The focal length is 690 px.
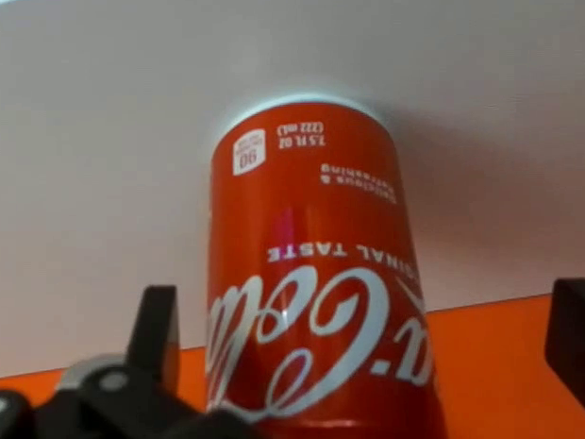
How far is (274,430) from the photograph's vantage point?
139 millimetres

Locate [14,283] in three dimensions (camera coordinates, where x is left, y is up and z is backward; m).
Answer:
(0.110, -0.025, -0.264)

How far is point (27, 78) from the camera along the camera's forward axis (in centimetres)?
18.1

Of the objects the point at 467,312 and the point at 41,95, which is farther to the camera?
the point at 467,312

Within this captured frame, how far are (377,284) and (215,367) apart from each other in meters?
0.042

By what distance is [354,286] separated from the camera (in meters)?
0.156

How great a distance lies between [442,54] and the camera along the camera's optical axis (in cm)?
18.8

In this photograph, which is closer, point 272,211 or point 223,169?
point 272,211

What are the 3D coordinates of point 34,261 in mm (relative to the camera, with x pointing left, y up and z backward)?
(97, -16, -253)

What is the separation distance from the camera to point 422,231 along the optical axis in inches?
10.07

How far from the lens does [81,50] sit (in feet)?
0.576

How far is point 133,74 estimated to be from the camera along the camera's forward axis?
183mm

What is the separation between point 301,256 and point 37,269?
0.141 metres

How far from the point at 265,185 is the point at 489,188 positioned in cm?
9.5

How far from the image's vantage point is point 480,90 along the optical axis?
7.87 inches

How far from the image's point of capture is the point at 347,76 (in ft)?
0.627

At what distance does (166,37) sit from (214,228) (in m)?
0.051

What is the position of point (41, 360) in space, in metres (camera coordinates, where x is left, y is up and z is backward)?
(0.121, -0.068, -0.324)

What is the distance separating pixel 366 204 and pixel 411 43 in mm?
45

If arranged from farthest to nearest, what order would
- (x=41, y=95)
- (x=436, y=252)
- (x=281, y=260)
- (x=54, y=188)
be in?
(x=436, y=252) > (x=54, y=188) > (x=41, y=95) > (x=281, y=260)

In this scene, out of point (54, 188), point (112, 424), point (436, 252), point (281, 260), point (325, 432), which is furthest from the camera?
point (436, 252)

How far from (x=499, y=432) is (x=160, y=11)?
8.10 inches

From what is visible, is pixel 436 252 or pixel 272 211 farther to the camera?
pixel 436 252
